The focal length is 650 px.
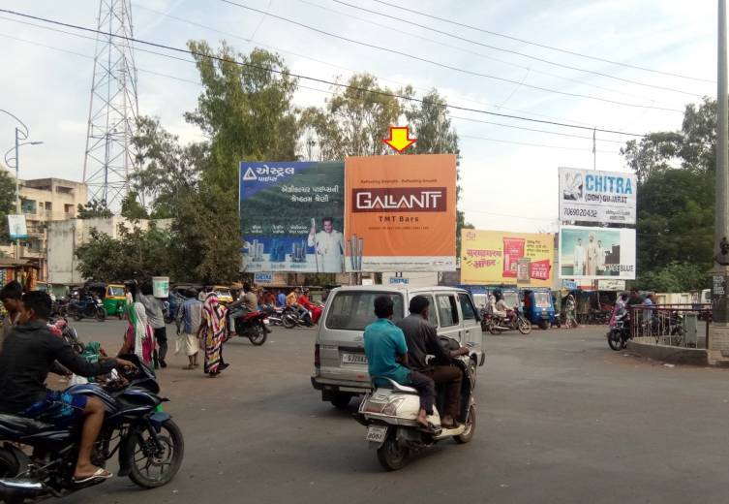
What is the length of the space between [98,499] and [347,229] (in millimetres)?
28211

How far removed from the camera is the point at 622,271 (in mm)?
37688

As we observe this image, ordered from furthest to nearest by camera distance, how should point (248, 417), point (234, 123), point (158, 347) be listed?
point (234, 123) > point (158, 347) > point (248, 417)

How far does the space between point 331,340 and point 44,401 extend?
446 centimetres

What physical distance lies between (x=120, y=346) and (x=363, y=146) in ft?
107

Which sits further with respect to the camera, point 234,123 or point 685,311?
point 234,123

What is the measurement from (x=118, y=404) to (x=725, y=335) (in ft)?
45.6

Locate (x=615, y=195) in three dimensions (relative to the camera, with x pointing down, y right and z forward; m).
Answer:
(-3.34, 14.79, 38.34)

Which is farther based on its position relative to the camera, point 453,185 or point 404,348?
point 453,185

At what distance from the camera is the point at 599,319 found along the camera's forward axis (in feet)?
115

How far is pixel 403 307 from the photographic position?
8.71m

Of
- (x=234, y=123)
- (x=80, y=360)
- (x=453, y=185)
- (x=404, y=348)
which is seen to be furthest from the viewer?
(x=234, y=123)

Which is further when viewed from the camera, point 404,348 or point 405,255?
point 405,255

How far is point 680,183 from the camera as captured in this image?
50.1 m

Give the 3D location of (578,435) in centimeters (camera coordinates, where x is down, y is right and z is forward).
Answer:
(215, 251, 762)

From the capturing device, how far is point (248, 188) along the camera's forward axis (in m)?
34.5

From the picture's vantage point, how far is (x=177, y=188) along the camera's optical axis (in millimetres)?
55250

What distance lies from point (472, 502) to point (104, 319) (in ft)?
89.1

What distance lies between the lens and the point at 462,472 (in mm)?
6105

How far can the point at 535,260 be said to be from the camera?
38.1 meters

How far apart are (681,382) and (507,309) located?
47.4ft

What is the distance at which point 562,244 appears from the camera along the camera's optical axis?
36.2 metres

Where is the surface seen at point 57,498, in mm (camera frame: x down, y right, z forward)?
(2050, -2553, 5406)
